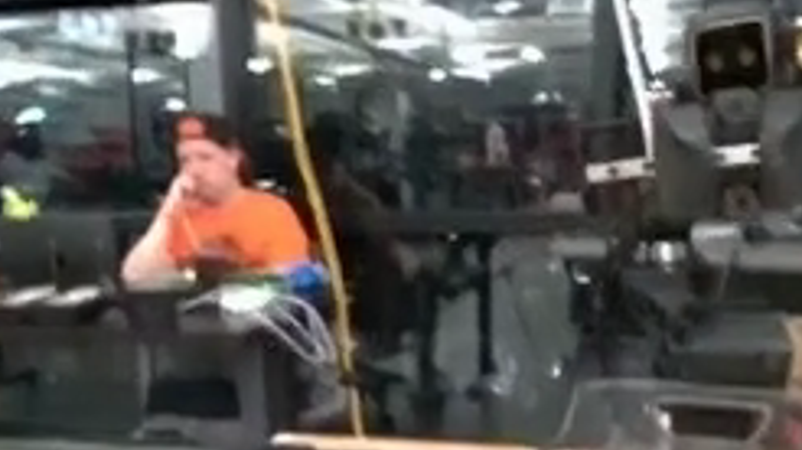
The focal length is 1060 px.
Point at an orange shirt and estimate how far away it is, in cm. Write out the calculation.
Location: (249, 233)
Edges: (167, 229), (301, 229)
Size in pixels = 301 - 167 = 134 px
Real size: about 37.1 cm
Depth = focal length * real size / size in pixels = 1060 * 37.1 / 134 = 293.5 cm
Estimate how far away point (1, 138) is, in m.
3.781
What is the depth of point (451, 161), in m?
3.619
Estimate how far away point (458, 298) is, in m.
3.692
